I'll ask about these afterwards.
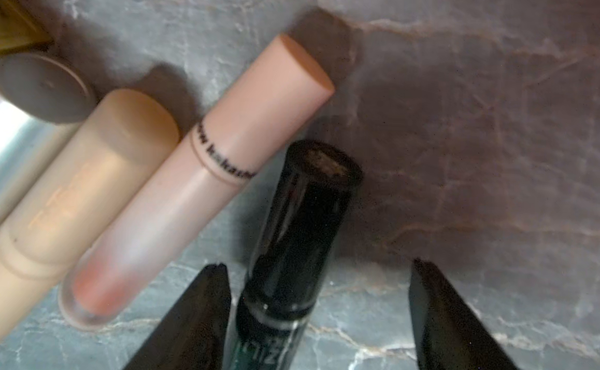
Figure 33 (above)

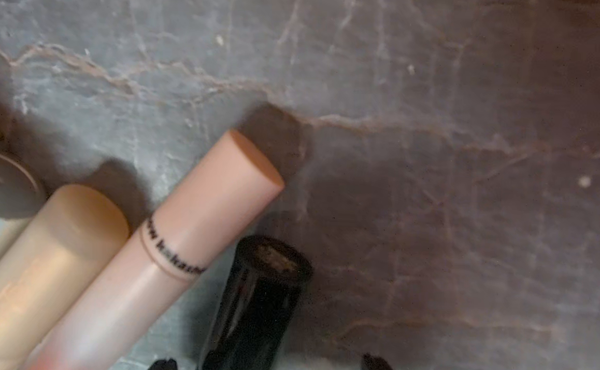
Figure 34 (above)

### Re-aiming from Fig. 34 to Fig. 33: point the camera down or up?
down

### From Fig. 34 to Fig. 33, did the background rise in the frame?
yes

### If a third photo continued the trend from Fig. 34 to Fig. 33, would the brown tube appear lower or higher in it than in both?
higher

